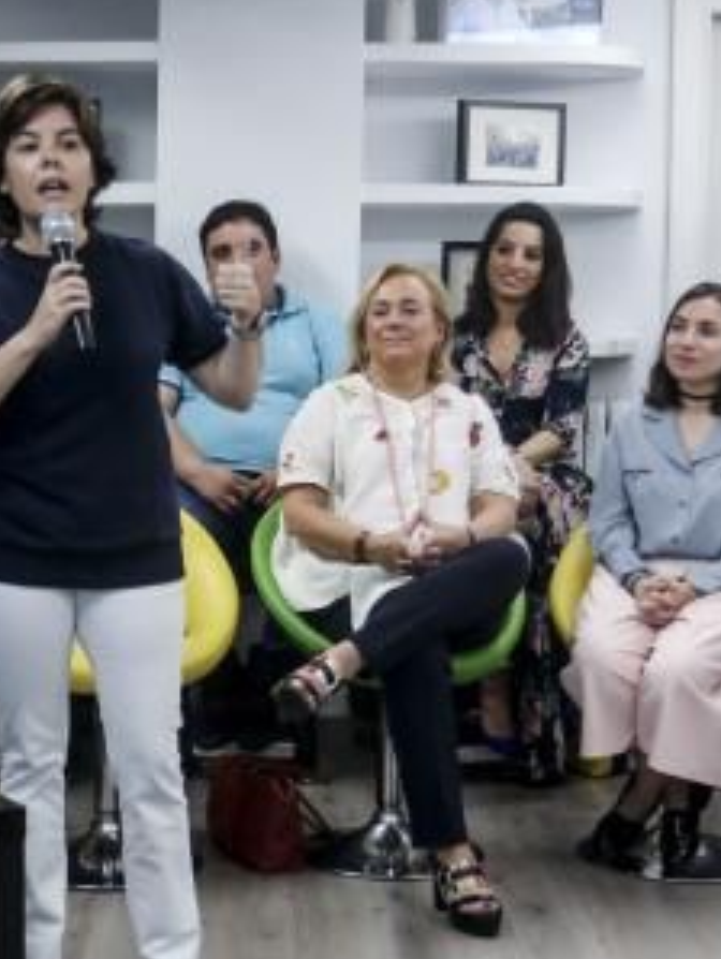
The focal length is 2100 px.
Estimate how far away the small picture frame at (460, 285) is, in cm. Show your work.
Opposite edges: (465, 241), (456, 321)
True span ≈ 25.2 cm
Span in pixels = sqrt((465 - 456)^2 + (321 - 241)^2) = 81 px
Depth = focal length * true span / span in pixels = 2100 * 25.2 / 81 = 653.3 cm
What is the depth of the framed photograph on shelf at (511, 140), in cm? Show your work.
Opposite edges: (456, 145), (565, 145)
True span ≈ 33.7 cm
Span in pixels = 565 - 456 = 109 px
Depth = focal length * true span / span in pixels = 2100 * 33.7 / 109 = 649.3 cm
